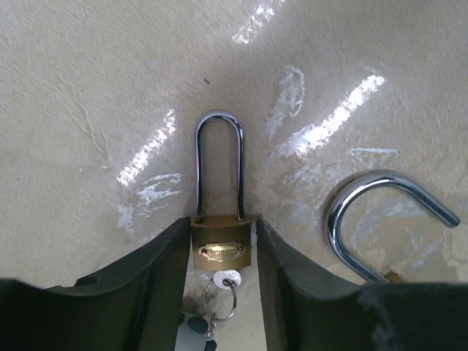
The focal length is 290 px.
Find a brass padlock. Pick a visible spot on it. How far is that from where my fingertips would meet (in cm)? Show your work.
Where the fingertips would meet: at (222, 225), depth ≈ 14.8 cm
Brass padlock: at (221, 235), depth ≈ 14.0 cm
Forward = object depth − fingertip depth = 14.0 − 14.8 = -0.8 cm
Right of the fingertips ≈ 0.0 cm
Down from the fingertips ≈ 0.4 cm
Total distance = √(forward² + right² + down²) = √((-0.8)² + 0.0² + 0.4²) = 0.9 cm
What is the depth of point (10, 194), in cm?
14.4
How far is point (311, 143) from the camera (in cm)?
13.7
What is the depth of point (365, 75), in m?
0.126
